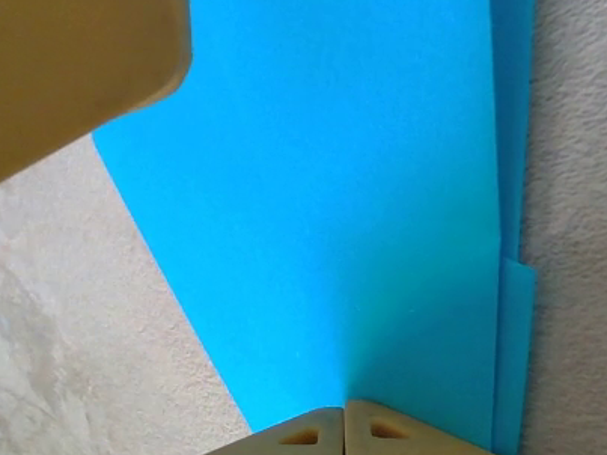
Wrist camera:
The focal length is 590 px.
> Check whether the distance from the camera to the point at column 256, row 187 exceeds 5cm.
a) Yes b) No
a
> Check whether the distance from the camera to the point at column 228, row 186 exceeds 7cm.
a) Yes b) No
a
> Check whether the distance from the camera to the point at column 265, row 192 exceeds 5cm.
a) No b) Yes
b
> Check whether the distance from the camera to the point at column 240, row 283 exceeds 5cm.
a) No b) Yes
b
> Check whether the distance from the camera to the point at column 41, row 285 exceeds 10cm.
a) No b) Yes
b
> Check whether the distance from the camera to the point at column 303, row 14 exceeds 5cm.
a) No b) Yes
b
